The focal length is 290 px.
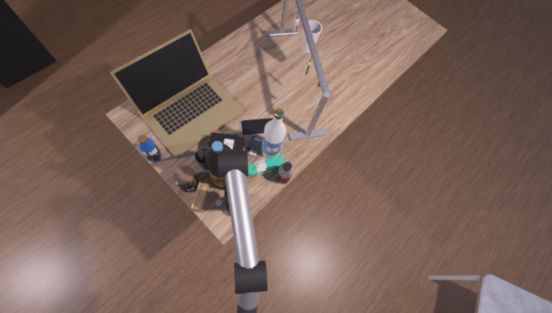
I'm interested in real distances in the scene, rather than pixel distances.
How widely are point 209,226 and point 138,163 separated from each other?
1.08 m

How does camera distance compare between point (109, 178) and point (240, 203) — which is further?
point (109, 178)

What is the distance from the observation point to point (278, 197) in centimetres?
189.4

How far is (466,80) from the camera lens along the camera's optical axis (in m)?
2.44

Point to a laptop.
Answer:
(176, 93)

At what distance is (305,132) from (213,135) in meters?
0.38

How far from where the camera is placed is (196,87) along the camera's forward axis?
49.02 inches

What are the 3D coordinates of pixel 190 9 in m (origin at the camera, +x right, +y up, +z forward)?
(-0.710, 1.217, 2.415)

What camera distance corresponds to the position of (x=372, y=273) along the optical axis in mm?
1777

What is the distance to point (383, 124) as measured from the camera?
7.183 feet

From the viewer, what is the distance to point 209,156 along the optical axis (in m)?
0.87

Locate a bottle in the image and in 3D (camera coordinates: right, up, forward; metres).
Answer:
(284, 173), at (0.031, -0.059, 1.035)

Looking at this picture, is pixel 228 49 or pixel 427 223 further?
pixel 427 223

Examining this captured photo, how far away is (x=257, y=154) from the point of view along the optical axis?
3.841 ft

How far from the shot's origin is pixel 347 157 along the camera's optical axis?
205.5 centimetres

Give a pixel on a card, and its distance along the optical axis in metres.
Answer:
(254, 147), 1.180 metres

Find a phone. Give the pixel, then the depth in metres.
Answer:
(254,126), 1.207 metres

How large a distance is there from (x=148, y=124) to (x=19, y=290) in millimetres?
1267

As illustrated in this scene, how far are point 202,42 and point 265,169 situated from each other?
161.6cm

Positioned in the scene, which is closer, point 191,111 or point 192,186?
point 192,186

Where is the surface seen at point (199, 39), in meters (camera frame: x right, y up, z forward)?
(-0.606, 0.926, 2.308)
